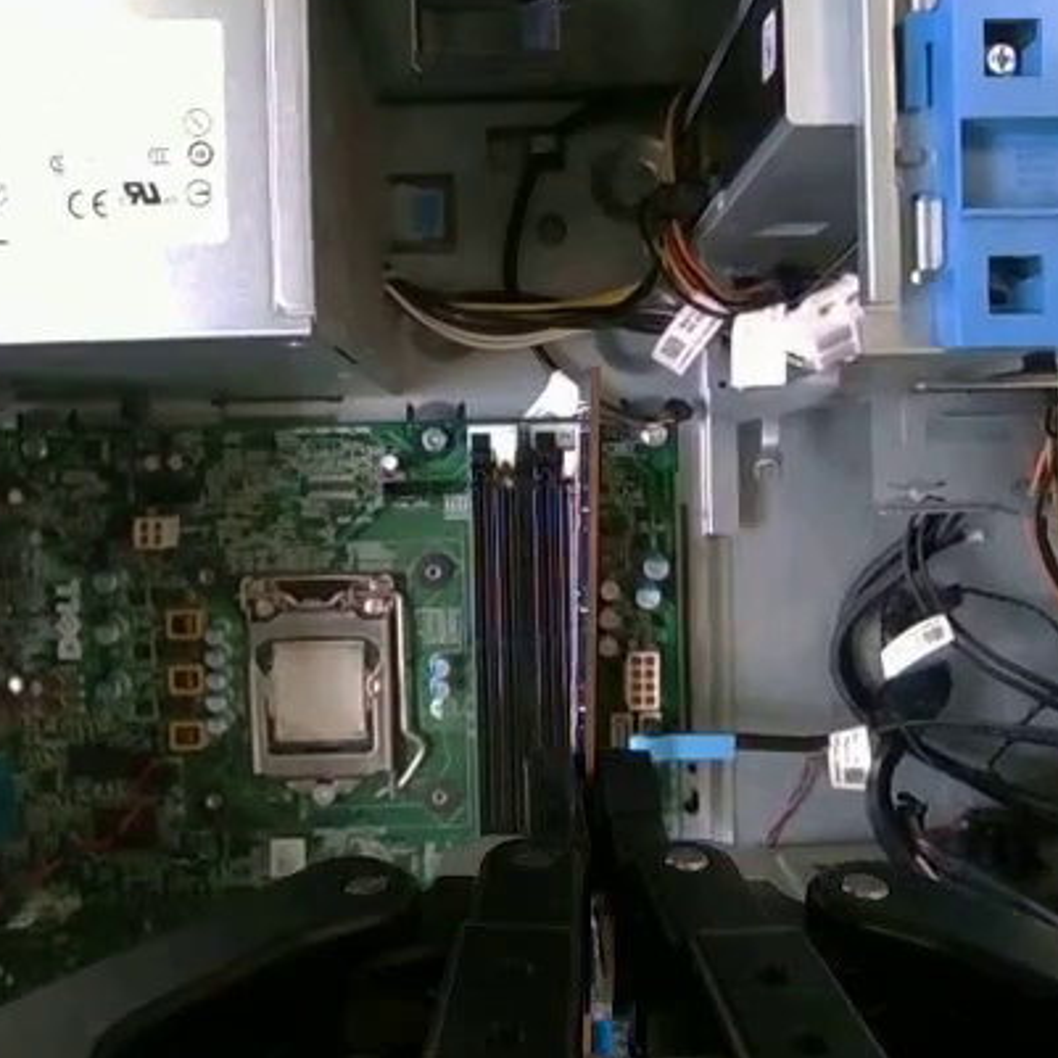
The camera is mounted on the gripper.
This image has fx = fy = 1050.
To keep the CPU socket from colliding with the blue drive bracket, which sideways direction in the image should it not be moved, right or left? Right.
After rotating the image 180 degrees, would the CPU socket be shown higher than the blue drive bracket? Yes.
If you scanned the image starting at its right edge, which would you reach last, the blue drive bracket or the CPU socket? The CPU socket.
Scanning the photo from top to bottom, which of the CPU socket or the blue drive bracket would you reach last? The CPU socket.
With depth measured from the camera, does `depth(the CPU socket) < depth(the blue drive bracket)` hold? No.
